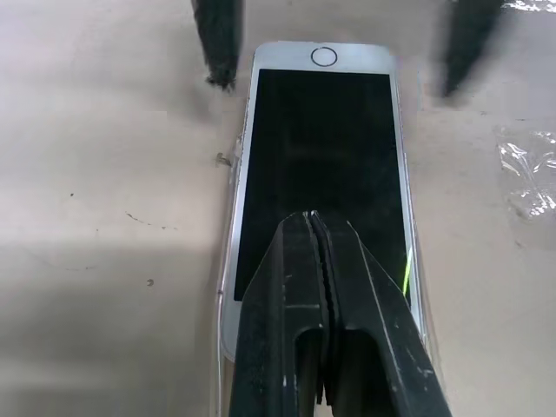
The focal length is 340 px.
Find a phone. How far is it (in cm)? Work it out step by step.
Position in the image: (339, 173)
Edge pixels: (233, 203), (407, 185)
Apparent size = √((407 − 233)² + (203 − 185)²) = 175 px
Actual size ≈ 5.7 cm
Depth = focal length × actual size ÷ apparent size = 340 × 5.7 ÷ 175 = 11.1 cm
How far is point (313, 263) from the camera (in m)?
0.068
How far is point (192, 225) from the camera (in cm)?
11.3
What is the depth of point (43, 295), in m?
0.101
